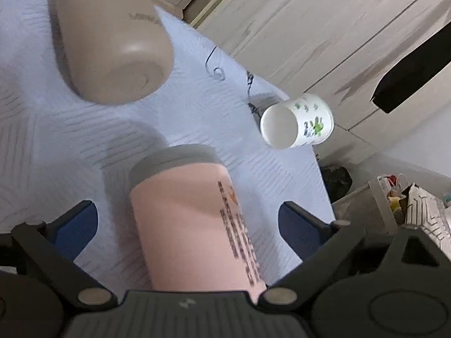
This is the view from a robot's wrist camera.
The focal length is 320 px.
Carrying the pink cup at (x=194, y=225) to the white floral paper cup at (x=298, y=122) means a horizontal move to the right in the frame.
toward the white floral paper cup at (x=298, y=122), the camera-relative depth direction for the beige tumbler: farther
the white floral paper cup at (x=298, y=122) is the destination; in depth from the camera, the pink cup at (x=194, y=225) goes farther
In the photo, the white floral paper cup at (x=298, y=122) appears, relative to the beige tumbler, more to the right.
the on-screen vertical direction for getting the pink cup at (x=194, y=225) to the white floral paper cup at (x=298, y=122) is up
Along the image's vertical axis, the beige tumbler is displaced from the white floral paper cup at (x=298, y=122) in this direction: up.
